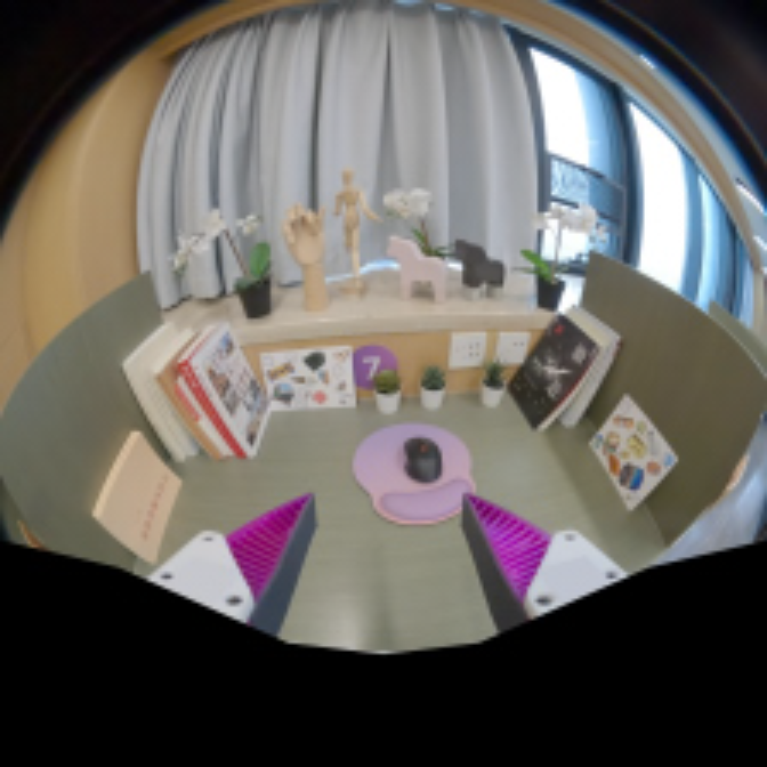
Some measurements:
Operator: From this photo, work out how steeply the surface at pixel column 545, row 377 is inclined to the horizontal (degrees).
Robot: Approx. 65°
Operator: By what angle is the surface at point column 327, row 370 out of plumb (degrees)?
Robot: Approx. 9°
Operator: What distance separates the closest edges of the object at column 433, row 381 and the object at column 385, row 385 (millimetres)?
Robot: Approx. 54 mm
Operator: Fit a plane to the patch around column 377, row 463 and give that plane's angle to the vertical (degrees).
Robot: Approx. 89°
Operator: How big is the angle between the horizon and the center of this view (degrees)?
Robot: Approx. 35°
